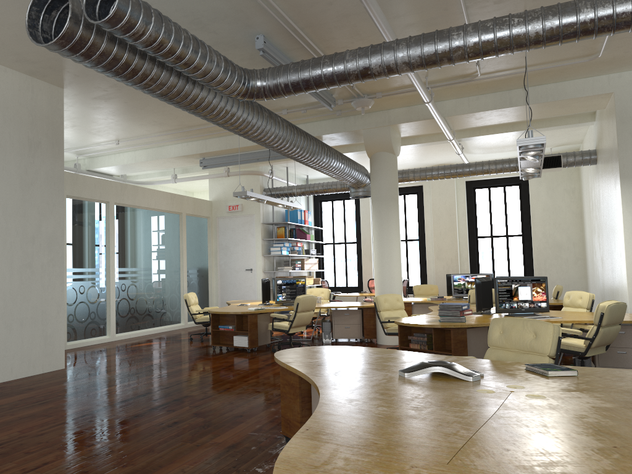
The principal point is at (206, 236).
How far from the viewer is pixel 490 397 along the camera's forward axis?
300 centimetres

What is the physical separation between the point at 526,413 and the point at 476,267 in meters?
14.6

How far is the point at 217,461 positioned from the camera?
422cm

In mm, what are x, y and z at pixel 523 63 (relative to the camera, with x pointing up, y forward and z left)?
(2565, 8081, -4671)

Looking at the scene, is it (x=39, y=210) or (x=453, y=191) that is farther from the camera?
(x=453, y=191)

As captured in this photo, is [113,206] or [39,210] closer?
[39,210]

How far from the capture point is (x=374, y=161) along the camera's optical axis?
10.7m

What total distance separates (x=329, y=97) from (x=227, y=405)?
18.1 feet

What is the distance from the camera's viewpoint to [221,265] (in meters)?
15.7

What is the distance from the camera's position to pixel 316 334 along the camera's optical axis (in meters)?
12.4

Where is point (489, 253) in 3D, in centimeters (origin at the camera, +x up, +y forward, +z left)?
(-69, 2220, -1148)

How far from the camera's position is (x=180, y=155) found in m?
12.7

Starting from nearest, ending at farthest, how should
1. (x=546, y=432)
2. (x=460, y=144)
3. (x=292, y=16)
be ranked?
(x=546, y=432), (x=292, y=16), (x=460, y=144)

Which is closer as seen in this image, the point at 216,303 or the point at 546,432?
the point at 546,432

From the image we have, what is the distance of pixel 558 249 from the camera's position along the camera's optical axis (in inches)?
578

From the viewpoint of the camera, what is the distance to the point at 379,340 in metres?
10.5

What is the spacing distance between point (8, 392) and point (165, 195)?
25.3 feet

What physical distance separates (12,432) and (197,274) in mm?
10227

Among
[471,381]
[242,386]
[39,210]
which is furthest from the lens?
[39,210]

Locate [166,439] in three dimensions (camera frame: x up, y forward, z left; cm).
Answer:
(-177, 480, 35)

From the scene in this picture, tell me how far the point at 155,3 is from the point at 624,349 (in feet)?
24.1

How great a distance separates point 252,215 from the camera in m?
15.2

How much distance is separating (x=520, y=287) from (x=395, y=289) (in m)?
2.78
